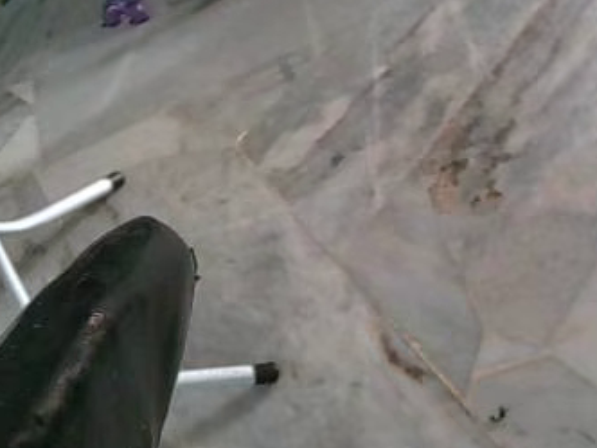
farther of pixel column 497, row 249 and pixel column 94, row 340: pixel column 497, row 249
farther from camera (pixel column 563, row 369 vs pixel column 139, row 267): pixel column 563, row 369
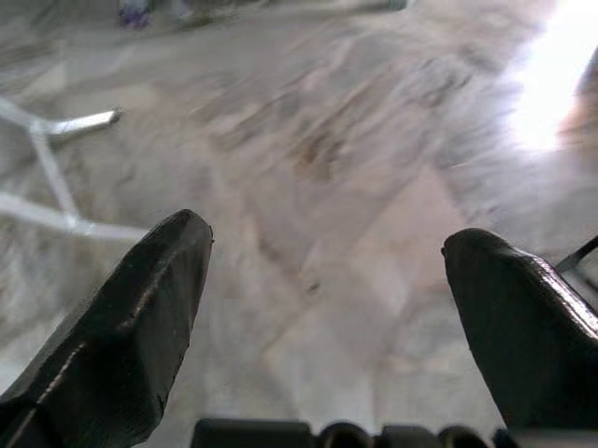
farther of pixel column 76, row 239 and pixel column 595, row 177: pixel column 595, row 177
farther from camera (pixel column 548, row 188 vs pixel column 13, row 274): pixel column 548, row 188
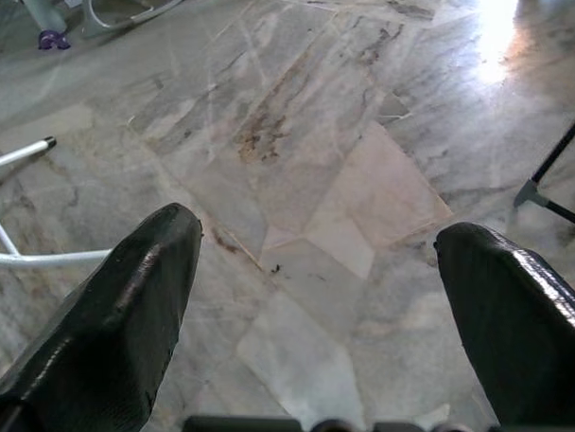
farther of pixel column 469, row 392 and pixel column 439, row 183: pixel column 439, row 183
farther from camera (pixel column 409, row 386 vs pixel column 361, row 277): pixel column 361, row 277
